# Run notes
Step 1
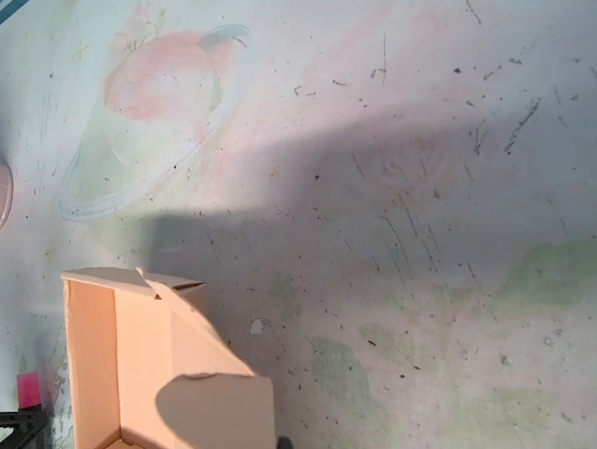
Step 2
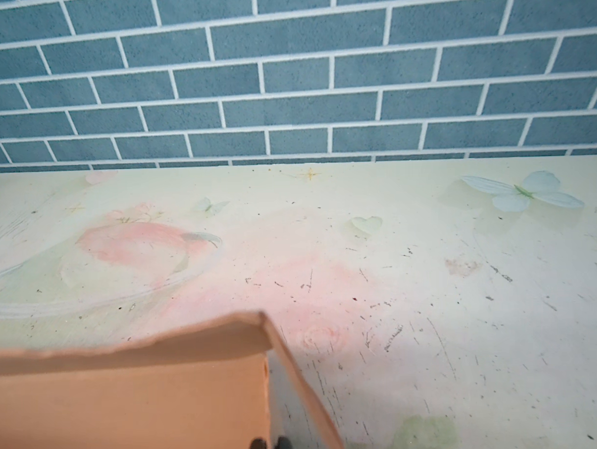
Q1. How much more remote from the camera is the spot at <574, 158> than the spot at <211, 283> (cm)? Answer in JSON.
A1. {"result_cm": 17.6}

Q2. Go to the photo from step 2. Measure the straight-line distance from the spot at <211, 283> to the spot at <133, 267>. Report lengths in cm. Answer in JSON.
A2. {"result_cm": 9.6}

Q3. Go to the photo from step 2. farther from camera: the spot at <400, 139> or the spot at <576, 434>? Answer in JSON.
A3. {"result": "spot at <400, 139>"}

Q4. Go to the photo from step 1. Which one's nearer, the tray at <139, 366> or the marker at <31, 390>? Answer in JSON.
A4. {"result": "tray"}

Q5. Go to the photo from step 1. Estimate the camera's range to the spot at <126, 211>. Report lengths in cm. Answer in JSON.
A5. {"result_cm": 31.4}

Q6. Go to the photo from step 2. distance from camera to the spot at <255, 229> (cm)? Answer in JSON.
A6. {"result_cm": 38.5}

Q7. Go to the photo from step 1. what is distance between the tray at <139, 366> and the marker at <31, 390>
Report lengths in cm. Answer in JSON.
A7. {"result_cm": 18.2}

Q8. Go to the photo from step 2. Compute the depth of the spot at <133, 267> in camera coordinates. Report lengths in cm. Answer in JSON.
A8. {"result_cm": 33.7}

